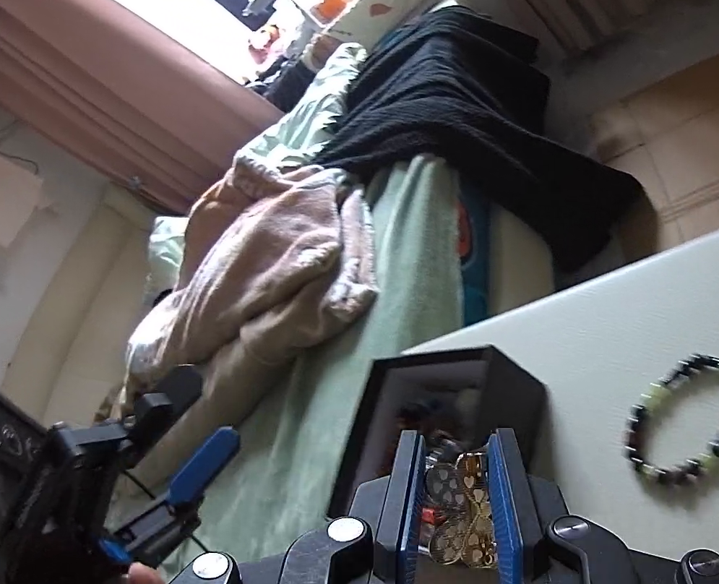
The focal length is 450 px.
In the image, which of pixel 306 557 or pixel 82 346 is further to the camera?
pixel 82 346

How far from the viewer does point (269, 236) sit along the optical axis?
22.49 inches

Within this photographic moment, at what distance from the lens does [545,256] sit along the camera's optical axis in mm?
735

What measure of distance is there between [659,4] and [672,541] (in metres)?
1.623

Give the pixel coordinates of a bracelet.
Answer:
[688,420]

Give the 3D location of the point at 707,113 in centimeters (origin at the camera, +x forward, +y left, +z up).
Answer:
(72.2, -74.9, 43.4)

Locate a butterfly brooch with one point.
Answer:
(467,509)

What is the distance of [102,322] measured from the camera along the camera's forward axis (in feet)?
6.760

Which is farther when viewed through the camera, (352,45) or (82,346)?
(82,346)

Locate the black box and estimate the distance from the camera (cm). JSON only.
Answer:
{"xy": [518, 394], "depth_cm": 22.7}

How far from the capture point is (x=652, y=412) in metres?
0.182

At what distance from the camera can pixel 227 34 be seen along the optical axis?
2.051 meters

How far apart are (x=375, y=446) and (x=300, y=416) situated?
0.661ft

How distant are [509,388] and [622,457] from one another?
0.071 metres

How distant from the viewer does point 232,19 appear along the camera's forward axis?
201.3 cm

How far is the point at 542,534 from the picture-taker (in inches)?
2.68

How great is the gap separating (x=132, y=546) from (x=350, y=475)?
0.149 metres

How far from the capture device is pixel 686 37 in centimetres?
87.5

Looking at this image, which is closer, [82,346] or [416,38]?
[416,38]

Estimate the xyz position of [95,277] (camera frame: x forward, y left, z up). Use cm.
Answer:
(210.2, 144.0, 11.0)
